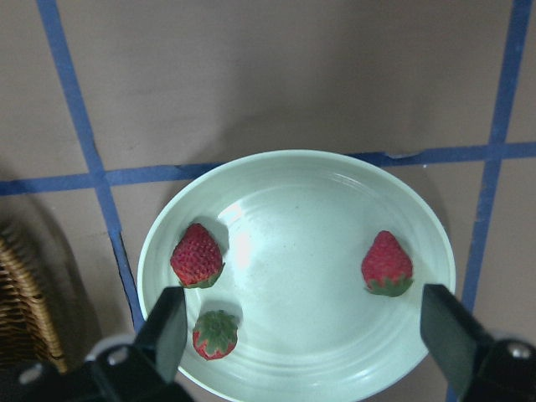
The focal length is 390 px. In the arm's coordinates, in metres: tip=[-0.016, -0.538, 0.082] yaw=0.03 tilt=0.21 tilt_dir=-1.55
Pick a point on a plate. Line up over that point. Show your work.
Plate: at (295, 218)
Spot straight below the gripper: (296, 207)
Offset right in the image: about 0.000 m
Offset up in the image: about -0.008 m
Image right, in the arm's axes = (cos(yaw), sin(yaw)) = (cos(0.03), sin(0.03)) = (1.000, 0.030)
Image up, in the arm's axes = (-sin(yaw), cos(yaw)) = (-0.030, 1.000)
Move = offset right * image right + offset up * image up = 0.000 * (1.000, 0.030) + (-0.008) * (-0.030, 1.000) = (0.000, -0.008) m
Target = tip + move = (-0.016, -0.538) + (0.000, -0.008) = (-0.016, -0.546) m
Length of the move = sqrt(0.000^2 + (-0.008)^2) = 0.008 m
Lined up to begin with (within 0.02 m)? 0.008 < 0.02, so yes
